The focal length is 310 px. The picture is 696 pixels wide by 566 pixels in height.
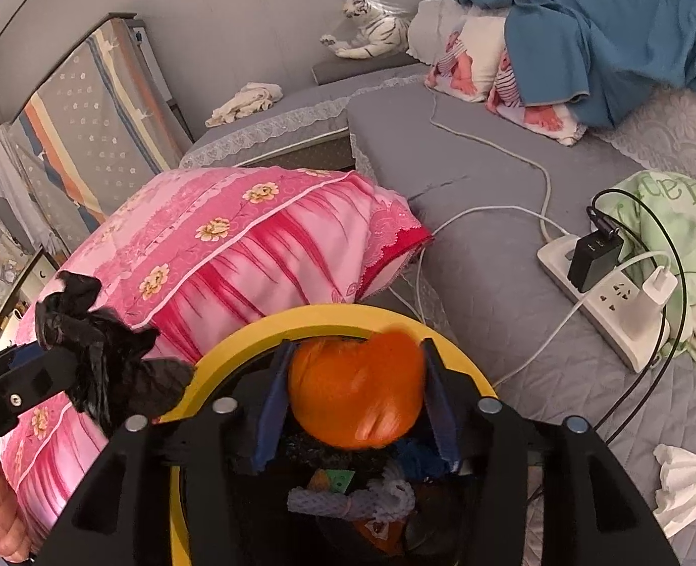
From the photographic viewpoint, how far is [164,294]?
0.908ft

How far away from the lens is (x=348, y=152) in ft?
4.668

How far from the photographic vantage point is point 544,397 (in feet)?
0.787

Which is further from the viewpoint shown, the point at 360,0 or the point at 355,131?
the point at 360,0

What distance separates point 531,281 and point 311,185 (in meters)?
0.299

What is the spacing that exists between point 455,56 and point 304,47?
1.446 meters

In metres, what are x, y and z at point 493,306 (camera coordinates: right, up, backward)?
(0.168, -0.028, -0.331)

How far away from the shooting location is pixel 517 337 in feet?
0.965

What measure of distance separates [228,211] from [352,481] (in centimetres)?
36.7

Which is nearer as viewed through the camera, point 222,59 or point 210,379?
point 210,379

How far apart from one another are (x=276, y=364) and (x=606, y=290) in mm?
345

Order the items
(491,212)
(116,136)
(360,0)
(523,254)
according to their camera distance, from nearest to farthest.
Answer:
(523,254) < (491,212) < (360,0) < (116,136)

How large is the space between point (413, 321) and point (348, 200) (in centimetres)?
20.1

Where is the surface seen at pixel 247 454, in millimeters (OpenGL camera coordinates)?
(-24, -42, -64)

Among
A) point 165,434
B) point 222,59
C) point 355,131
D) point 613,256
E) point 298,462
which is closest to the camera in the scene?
point 165,434

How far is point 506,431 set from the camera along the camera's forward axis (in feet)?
0.207

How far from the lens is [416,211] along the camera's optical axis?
1.703 ft

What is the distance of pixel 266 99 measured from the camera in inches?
63.55

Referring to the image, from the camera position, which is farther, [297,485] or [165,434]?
[297,485]

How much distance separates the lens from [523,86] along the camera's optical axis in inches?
22.93

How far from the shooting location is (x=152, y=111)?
4.950 feet

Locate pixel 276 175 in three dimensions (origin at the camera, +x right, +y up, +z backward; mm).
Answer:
(-99, 146, -401)

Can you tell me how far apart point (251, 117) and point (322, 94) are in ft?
1.389
